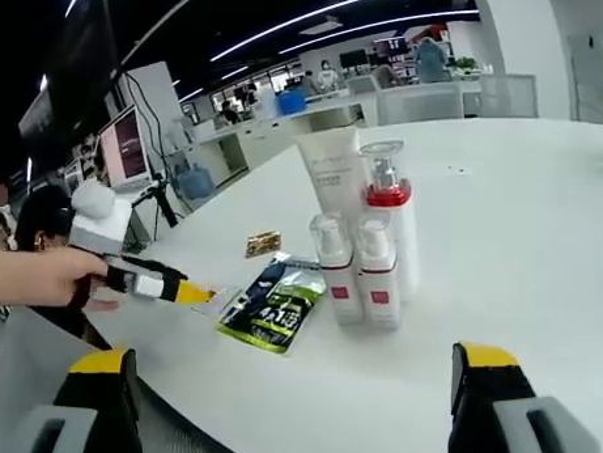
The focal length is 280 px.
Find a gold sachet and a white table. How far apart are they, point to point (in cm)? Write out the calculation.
Gold sachet: at (260, 245), depth ≈ 48.5 cm
White table: at (530, 216), depth ≈ 29.9 cm
Gap in the image plane ≈ 41.6 cm
Depth gap = 48.5 - 29.9 = 18.6 cm
Straight-line distance = sqrt(gap in the image plane^2 + depth gap^2) = sqrt(41.6^2 + 18.6^2) = 45.6 cm
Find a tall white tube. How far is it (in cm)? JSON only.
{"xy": [331, 174], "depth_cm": 24.6}
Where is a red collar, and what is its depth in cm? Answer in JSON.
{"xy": [390, 195], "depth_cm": 22.1}
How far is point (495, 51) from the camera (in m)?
3.064
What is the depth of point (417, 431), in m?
0.150
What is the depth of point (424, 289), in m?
0.277
